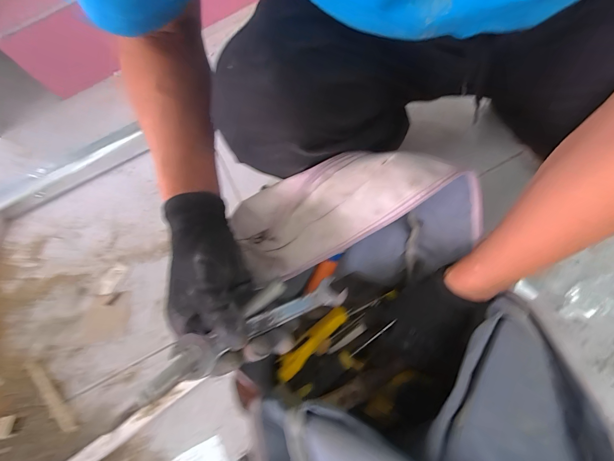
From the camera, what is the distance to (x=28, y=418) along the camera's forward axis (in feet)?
1.488

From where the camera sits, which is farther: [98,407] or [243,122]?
[98,407]

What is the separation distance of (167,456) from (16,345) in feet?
1.133

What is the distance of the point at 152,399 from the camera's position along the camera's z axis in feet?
0.678

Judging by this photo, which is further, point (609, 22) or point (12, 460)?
point (12, 460)

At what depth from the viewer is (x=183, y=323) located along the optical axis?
0.764 feet

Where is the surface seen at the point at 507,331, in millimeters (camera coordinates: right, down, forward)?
(172, 86, 250)

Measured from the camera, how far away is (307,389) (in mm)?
398

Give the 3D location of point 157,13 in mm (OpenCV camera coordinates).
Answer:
(-113, -165, 221)

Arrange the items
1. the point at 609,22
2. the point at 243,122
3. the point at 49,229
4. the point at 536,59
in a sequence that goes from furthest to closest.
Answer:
1. the point at 49,229
2. the point at 536,59
3. the point at 609,22
4. the point at 243,122

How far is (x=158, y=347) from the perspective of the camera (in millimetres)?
490

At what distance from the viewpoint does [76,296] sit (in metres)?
0.543

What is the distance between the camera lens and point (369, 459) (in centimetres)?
20.8

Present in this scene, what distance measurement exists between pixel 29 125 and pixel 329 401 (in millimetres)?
911

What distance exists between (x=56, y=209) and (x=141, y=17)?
1.847 ft

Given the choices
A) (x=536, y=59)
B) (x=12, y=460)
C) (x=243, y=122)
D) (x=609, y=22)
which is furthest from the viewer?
(x=12, y=460)

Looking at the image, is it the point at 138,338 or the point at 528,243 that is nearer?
the point at 528,243

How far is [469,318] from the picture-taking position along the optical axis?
1.100 ft

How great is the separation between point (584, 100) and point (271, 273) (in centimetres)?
34.1

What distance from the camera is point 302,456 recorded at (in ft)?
0.732

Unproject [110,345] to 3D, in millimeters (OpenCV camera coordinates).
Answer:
(-336, 195, 496)

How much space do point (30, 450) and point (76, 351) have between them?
0.138 metres

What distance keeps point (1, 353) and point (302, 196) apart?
62.2cm
